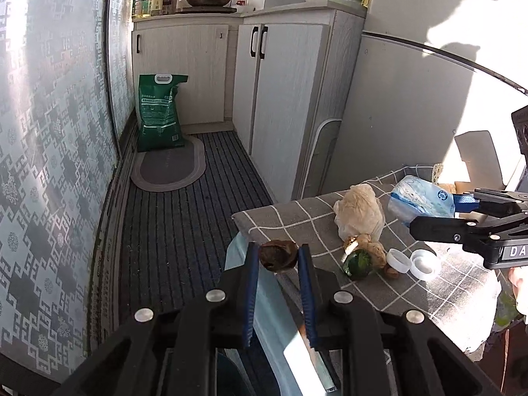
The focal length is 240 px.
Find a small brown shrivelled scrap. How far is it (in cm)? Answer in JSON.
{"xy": [278, 262], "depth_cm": 11.7}
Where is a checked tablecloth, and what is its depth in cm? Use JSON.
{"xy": [308, 220], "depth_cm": 25.1}
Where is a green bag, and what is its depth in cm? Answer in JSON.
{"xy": [161, 112], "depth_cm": 110.9}
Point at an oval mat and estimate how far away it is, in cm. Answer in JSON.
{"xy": [169, 167], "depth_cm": 107.5}
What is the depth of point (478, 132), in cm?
24.8
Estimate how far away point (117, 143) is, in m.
0.82
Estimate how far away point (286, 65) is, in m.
0.65
